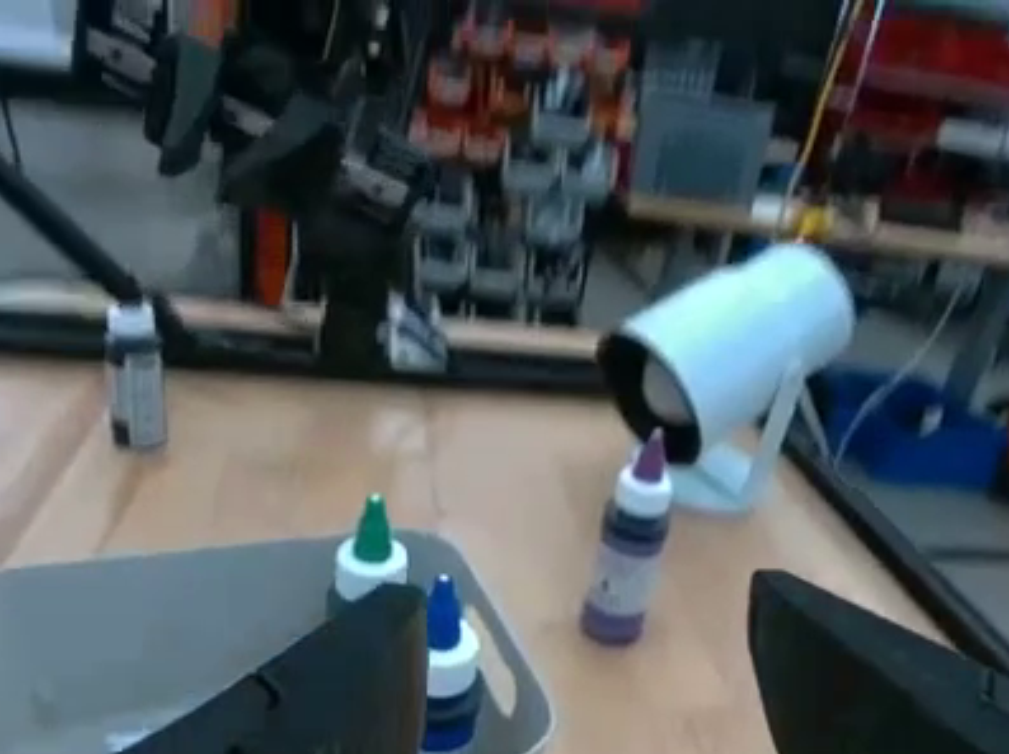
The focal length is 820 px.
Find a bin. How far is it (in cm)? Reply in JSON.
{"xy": [87, 648], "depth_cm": 33.9}
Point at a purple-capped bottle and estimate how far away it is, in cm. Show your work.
Position in the image: (641, 506)
Edge pixels: (607, 644), (658, 432)
Span in the image = √((658 - 607)² + (644 - 432)²) = 218 px
Real span ≈ 12.0 cm
Distance = focal length × real span / span in the image = 820 × 12.0 / 218 = 45.1 cm
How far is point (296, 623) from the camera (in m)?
0.369
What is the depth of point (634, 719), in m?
0.402
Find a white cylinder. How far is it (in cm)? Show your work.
Position in the image: (753, 321)
Edge pixels: (643, 398), (845, 280)
Span in the image = √((845 - 643)² + (398 - 280)²) = 234 px
Real span ≈ 15.8 cm
Distance = focal length × real span / span in the image = 820 × 15.8 / 234 = 55.4 cm
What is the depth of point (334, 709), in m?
0.067
